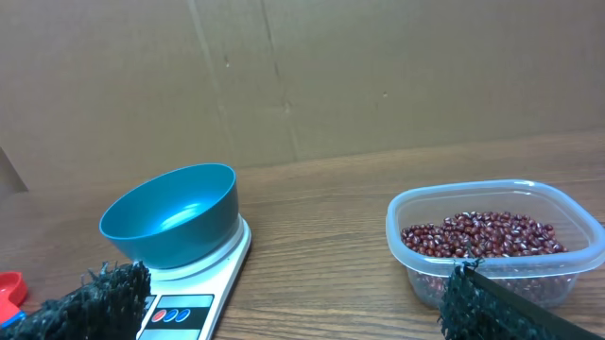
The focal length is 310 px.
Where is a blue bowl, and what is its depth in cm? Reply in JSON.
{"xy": [198, 190], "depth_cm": 45.5}
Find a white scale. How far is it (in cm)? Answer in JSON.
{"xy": [192, 287], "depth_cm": 34.2}
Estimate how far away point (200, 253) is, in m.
0.347
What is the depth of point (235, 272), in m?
0.359
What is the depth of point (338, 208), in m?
0.464
